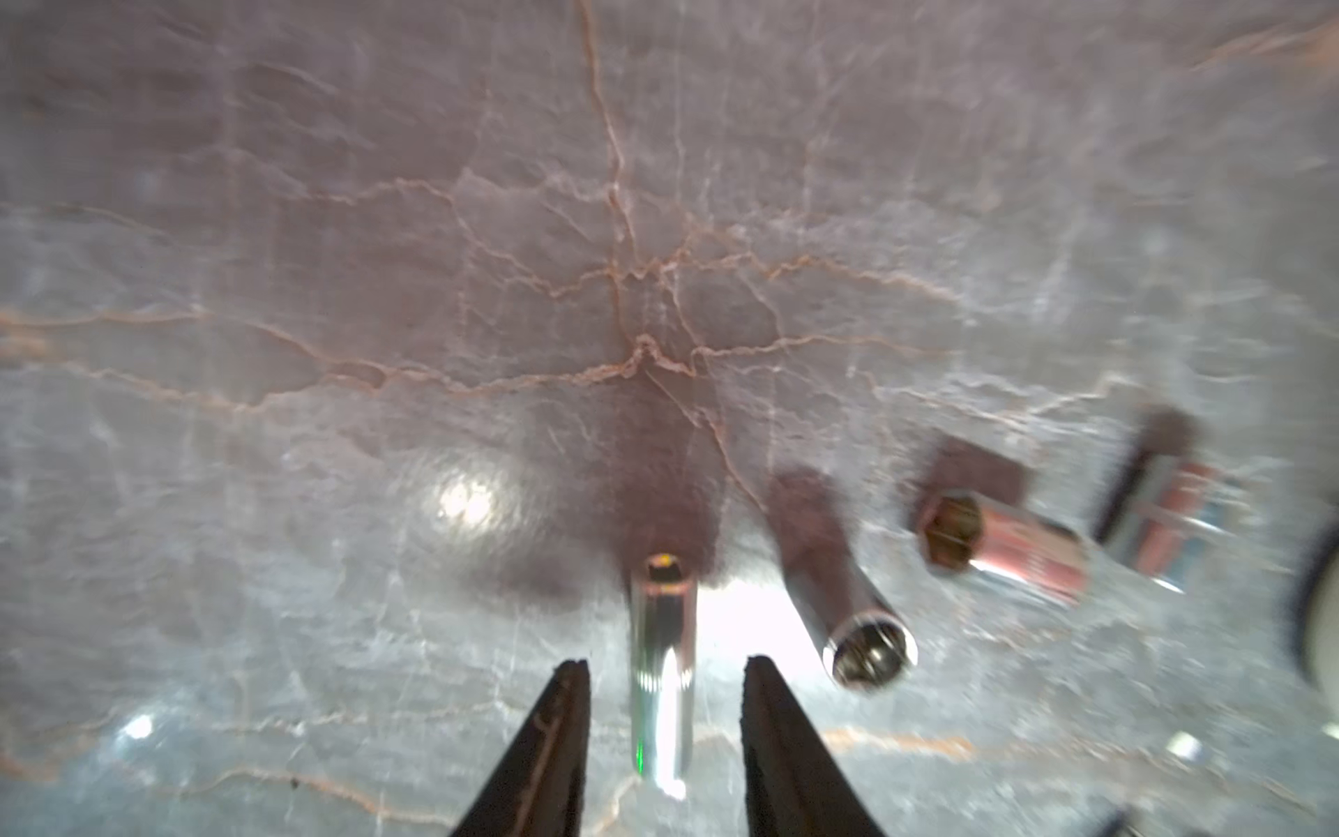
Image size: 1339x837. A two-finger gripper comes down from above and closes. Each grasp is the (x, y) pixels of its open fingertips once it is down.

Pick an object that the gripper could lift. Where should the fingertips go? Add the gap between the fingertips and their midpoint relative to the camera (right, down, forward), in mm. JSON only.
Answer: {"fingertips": [[943, 613], [1022, 447]], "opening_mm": 41, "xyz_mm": [73, 26, 108]}

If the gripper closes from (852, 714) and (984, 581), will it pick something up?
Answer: No

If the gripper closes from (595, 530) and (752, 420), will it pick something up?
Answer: No

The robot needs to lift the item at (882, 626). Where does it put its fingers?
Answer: [[757, 642], [907, 545]]

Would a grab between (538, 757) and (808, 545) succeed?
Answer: No

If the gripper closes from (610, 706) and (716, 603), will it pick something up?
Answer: No

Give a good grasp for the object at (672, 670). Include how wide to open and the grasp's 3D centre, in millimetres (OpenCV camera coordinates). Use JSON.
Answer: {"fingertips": [[586, 658], [737, 654]], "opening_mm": 36, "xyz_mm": [-1, 54, 113]}

